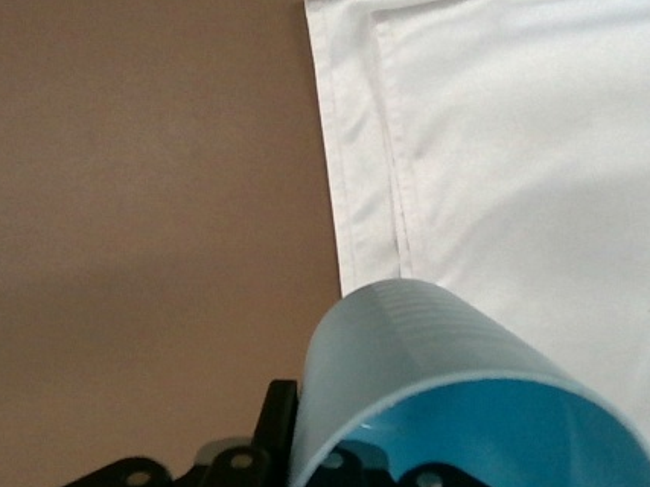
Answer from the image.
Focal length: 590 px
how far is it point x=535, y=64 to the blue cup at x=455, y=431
28.2 cm
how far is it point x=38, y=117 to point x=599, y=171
38.4 cm
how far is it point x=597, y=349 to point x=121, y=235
34.5 cm
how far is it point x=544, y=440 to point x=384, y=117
26.3 cm
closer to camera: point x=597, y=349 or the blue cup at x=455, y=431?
the blue cup at x=455, y=431
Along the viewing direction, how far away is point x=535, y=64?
38.4 cm
